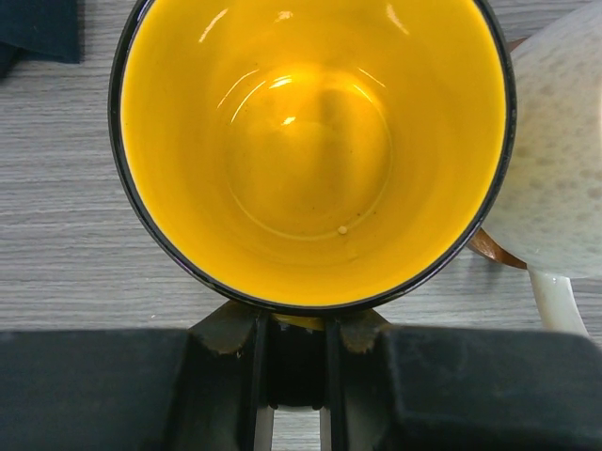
Pick the farther one: the spot at (x=93, y=123) or the spot at (x=325, y=213).
spot at (x=93, y=123)

closer to camera: the spot at (x=253, y=85) or the spot at (x=255, y=367)?
spot at (x=255, y=367)

In this picture, how far from the camera is the spot at (x=170, y=309) (millimetres)? Digits only.
188

What's the depth of the spot at (x=524, y=386) in this frame (millimetres)? Digits only.
32

Could you estimate how far the spot at (x=214, y=189) is from the camera (millimetres)? Digits only.
120

